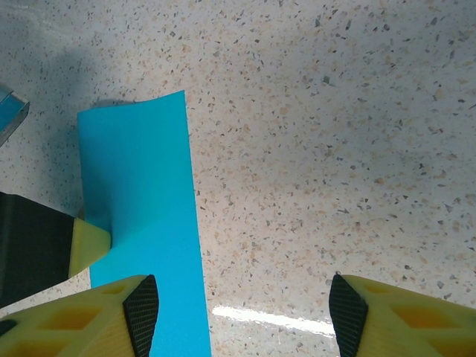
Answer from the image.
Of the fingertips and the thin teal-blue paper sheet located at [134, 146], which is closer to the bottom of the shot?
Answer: The fingertips.
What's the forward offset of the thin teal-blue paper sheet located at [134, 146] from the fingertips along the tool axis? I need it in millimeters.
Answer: 134 millimeters.
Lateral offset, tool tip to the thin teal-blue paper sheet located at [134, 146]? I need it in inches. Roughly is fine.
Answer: Left: 3 inches.
